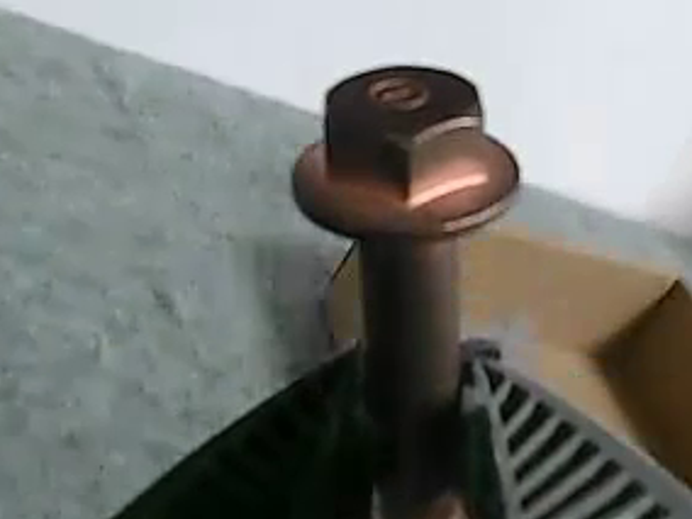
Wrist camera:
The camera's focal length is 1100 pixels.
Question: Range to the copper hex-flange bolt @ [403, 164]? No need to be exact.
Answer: Close to 93 millimetres.

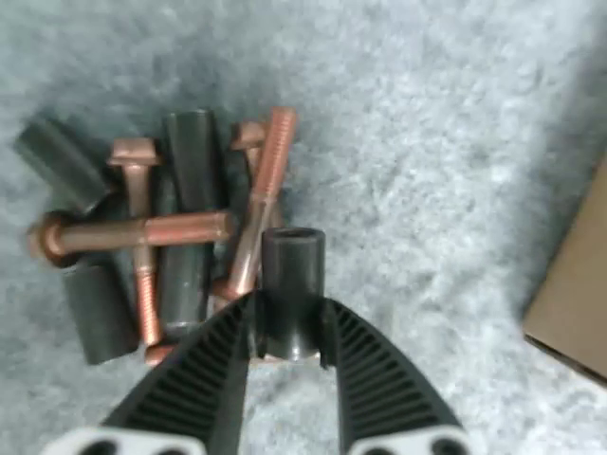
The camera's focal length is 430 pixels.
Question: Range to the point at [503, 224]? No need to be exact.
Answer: Close to 159 millimetres.

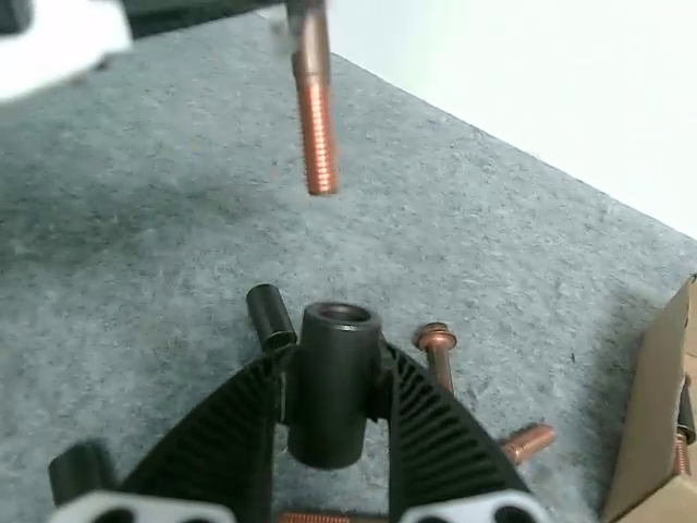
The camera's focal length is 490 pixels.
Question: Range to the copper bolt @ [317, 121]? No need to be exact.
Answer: Close to 137 millimetres.

